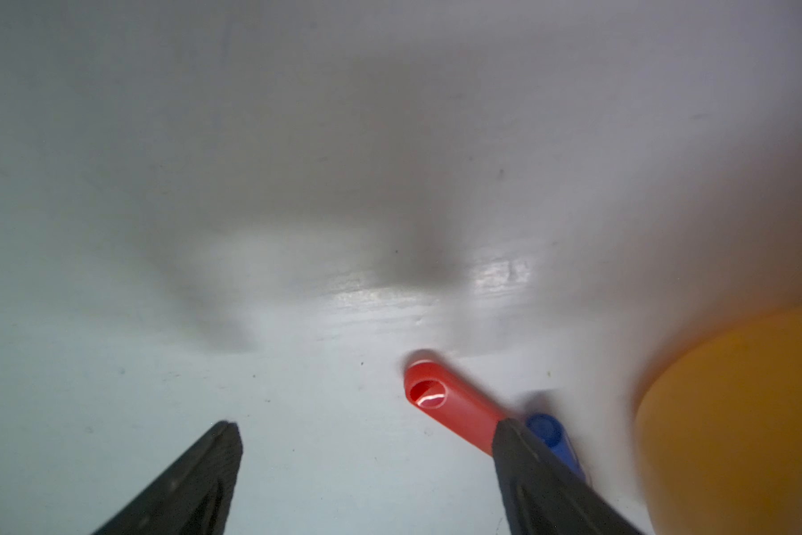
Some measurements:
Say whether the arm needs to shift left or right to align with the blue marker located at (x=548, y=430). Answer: Right
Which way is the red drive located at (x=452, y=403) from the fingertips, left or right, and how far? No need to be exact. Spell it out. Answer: Right three centimetres
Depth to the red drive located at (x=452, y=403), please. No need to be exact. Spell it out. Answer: Eleven centimetres
